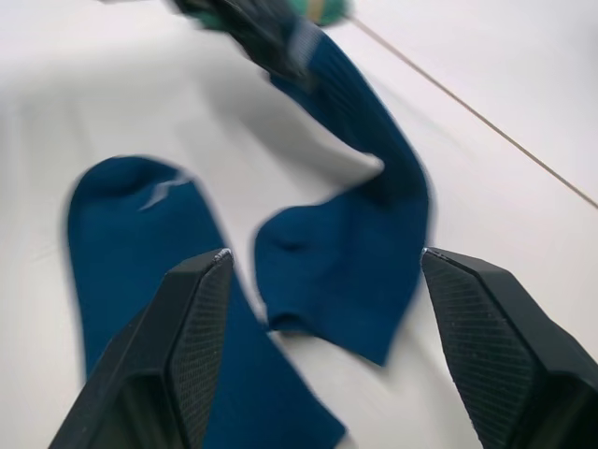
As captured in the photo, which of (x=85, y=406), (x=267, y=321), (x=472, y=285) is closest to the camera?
(x=85, y=406)

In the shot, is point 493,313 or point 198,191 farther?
point 198,191

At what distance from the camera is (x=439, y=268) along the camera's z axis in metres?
0.094

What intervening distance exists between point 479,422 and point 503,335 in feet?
0.070

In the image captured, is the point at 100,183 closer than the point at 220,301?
No

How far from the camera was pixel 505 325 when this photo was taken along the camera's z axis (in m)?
0.066

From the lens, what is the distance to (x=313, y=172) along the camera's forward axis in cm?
25.1

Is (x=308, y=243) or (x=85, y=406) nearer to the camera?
(x=85, y=406)

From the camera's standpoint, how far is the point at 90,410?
0.055 meters

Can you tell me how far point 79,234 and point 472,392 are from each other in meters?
0.217

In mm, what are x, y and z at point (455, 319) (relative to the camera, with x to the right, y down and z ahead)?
(36, 23, 85)

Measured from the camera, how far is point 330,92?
195 mm

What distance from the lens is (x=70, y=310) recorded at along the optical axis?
0.193 meters

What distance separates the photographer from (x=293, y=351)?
0.175 metres

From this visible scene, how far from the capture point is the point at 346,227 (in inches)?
8.51

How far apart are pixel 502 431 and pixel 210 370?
0.058 metres

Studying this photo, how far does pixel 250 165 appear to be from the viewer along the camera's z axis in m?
0.260

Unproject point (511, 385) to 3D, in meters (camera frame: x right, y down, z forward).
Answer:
(0.037, 0.029, 0.063)

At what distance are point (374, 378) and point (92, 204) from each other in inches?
7.55

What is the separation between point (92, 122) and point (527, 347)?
12.25 inches

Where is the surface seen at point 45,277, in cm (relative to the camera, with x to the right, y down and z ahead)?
(-14.2, 3.1, 20.2)

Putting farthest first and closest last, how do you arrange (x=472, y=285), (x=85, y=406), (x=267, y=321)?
1. (x=267, y=321)
2. (x=472, y=285)
3. (x=85, y=406)
